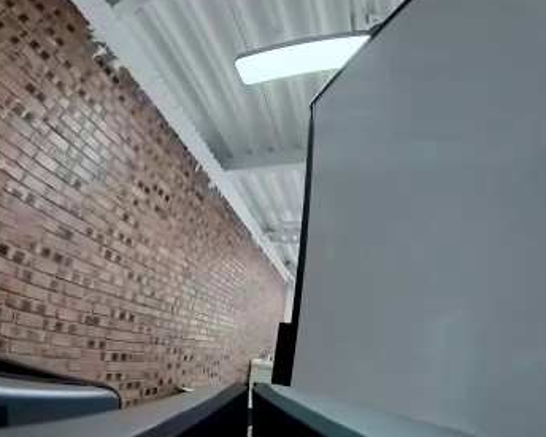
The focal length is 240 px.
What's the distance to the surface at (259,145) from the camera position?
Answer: Close to 251 cm.
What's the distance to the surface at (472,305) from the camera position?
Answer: Close to 17 cm.
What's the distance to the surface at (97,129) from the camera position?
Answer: Close to 112 cm.
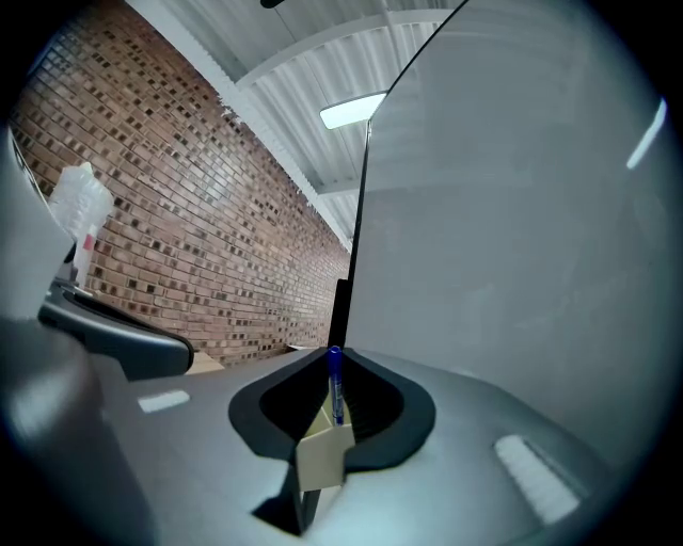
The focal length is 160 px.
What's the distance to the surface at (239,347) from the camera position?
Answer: Close to 115 cm.
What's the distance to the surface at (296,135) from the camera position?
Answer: Close to 157 cm.
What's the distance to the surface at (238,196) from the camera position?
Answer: Close to 111 cm.
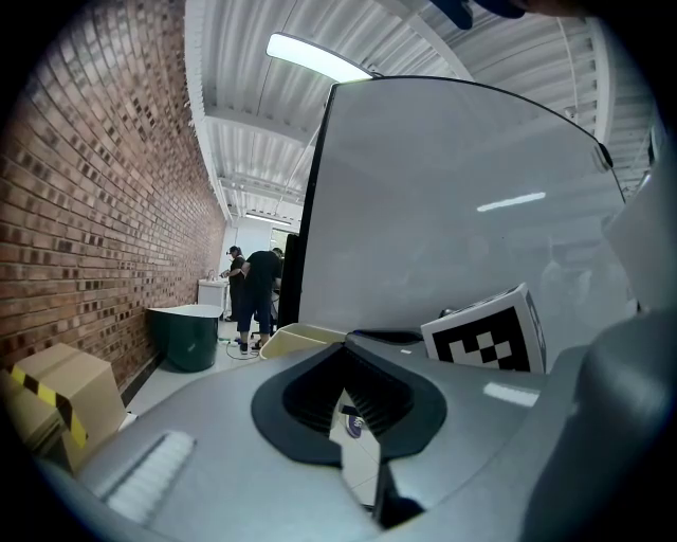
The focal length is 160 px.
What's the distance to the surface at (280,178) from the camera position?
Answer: Close to 282 cm.
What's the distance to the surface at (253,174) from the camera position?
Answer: Close to 263 cm.
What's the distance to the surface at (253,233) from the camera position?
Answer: Close to 353 cm.
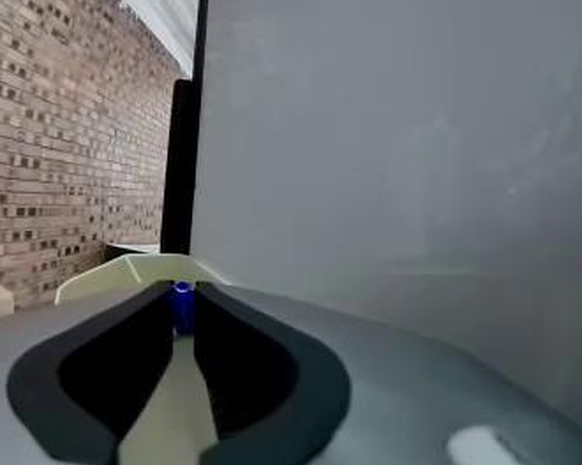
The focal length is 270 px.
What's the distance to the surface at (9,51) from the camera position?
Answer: Close to 53 cm.
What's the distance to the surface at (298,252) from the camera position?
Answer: Close to 21 cm.
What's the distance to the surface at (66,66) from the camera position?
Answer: Close to 88 cm.
